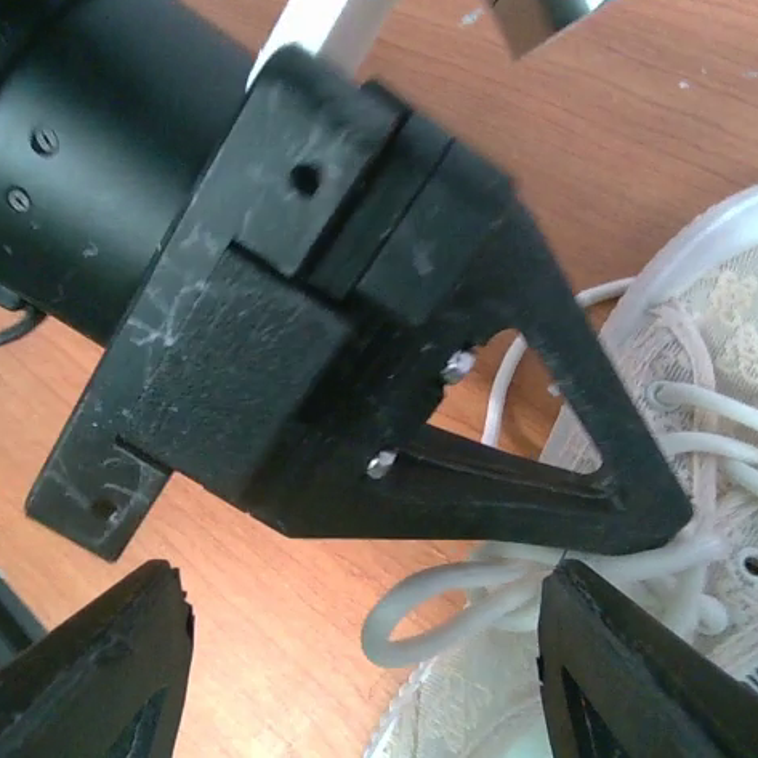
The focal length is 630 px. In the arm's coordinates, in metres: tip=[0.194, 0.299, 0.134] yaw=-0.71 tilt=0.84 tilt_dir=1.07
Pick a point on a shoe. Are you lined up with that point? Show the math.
Shoe: at (736, 337)
Spot straight below the gripper: (404, 600)
Offset right in the image ≈ 0.091 m
Offset up in the image ≈ 0.073 m
Image right, in the arm's axes = (cos(yaw), sin(yaw)) = (cos(-0.71), sin(-0.71)) = (0.758, -0.652)
Image up, in the arm's axes = (-sin(yaw), cos(yaw)) = (0.652, 0.758)
Move = offset right × image right + offset up × image up = 0.091 × (0.758, -0.652) + 0.073 × (0.652, 0.758) = (0.117, -0.004) m
Target = tip + move = (0.194, 0.299) + (0.117, -0.004) = (0.311, 0.295) m
Length of the move = √(0.117² + (-0.004)²) = 0.117 m
Lined up (within 0.02 m)? 0.117 ≥ 0.02, so no
